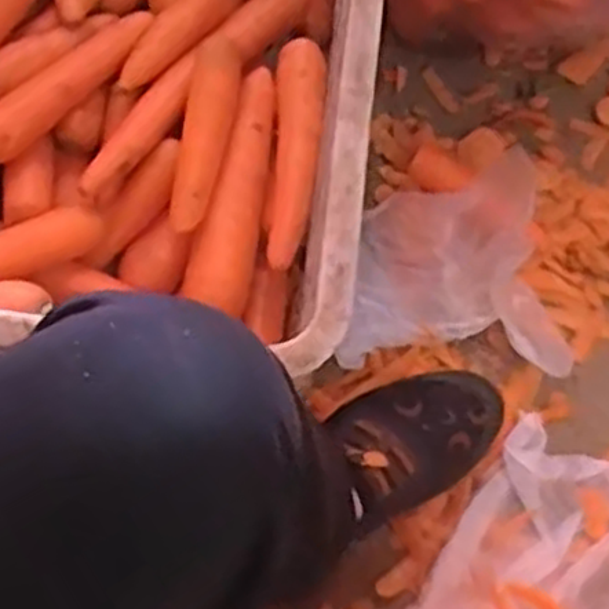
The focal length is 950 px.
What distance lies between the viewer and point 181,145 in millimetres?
674

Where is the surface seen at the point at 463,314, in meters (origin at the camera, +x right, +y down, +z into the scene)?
(0.121, 0.008, 0.751)

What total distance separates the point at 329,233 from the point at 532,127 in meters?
0.40

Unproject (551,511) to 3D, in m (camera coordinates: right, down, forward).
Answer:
(0.178, 0.151, 0.717)

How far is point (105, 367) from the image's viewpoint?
29.1 cm

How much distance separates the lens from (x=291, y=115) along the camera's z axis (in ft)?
2.26

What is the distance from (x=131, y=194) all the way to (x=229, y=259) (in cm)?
8.8

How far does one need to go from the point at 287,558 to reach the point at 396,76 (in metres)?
0.47

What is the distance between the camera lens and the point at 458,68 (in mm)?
847

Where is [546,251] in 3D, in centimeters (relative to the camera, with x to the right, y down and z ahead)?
(19.2, -4.3, 78.6)

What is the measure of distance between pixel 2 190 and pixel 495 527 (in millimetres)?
434

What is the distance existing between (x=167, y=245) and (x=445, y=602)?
0.32m

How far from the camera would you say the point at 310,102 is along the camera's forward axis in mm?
687

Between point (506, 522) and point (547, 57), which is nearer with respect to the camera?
point (506, 522)

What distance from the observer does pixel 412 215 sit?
0.75 metres

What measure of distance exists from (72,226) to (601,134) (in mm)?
454

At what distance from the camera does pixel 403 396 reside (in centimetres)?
69.0

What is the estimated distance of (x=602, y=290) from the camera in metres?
0.79

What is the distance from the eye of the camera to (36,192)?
26.99 inches
